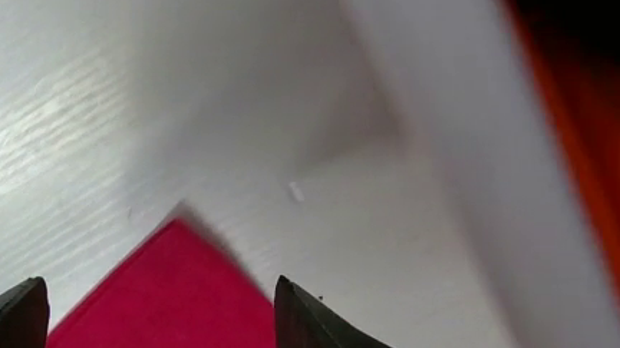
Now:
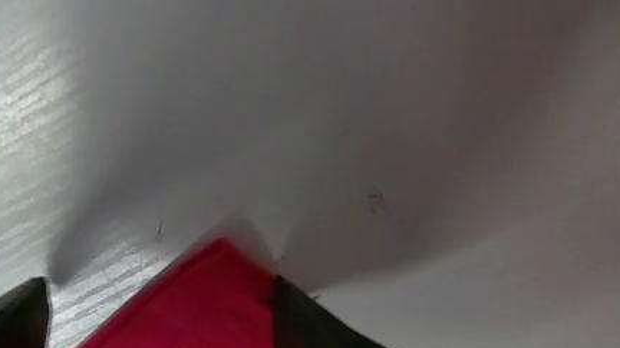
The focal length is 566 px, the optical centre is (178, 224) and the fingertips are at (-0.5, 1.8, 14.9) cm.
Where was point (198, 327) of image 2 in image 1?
[163, 291]
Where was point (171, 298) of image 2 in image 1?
[140, 268]
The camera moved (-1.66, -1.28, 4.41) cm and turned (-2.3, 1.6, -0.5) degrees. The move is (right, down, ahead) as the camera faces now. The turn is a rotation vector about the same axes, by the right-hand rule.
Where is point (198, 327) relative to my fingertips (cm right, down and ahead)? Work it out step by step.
Match in image 1: (163, 291)
Lens distortion: small
With the camera's turn undone = (163, 291) rotated by (2.3, -1.6, 0.5) degrees = (147, 268)
Disparity in y = 268 − 327 = -59 px
Pixels from centre = 268 − 224 = 44 px
Depth = (focal length × move down − pixels from centre × move ahead) ÷ disparity = (566 × (-1.28) − 44 × 4.41) ÷ (-59) = (-724.48 − 194.04) ÷ (-59) = -918.52 ÷ (-59) = 15.6 cm
Right of the camera = (x − centre x) × depth ÷ focal length = (198 − 178) × 15.6 ÷ 566 = 0.6 cm
Down from the camera = (y − centre y) × depth ÷ focal length = (327 − 224) × 15.6 ÷ 566 = 2.8 cm
From the fingertips = (right, down, depth) − fingertips = (0.6, 2.8, 15.6) − (-0.5, 1.8, 14.9) = (1.1, 1.0, 0.7) cm
Between the fingers? maybe
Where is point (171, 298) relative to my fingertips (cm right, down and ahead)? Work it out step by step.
Match in image 1: (140, 268)
Lens distortion: small
With the camera's turn undone = (140, 268) rotated by (2.3, -1.6, 0.5) degrees = (124, 245)
Disparity in y = 245 − 298 = -53 px
Pixels from centre = 245 − 224 = 21 px
Depth = (focal length × move down − pixels from centre × move ahead) ÷ disparity = (566 × (-1.28) − 21 × 4.41) ÷ (-53) = (-724.48 − 92.61) ÷ (-53) = -817.09 ÷ (-53) = 15.4 cm
Right of the camera = (x − centre x) × depth ÷ focal length = (171 − 178) × 15.4 ÷ 566 = -0.2 cm
Down from the camera = (y − centre y) × depth ÷ focal length = (298 − 224) × 15.4 ÷ 566 = 2.0 cm
From the fingertips = (right, down, depth) − fingertips = (-0.2, 2.0, 15.4) − (-0.5, 1.8, 14.9) = (0.3, 0.2, 0.5) cm
Between the fingers? yes
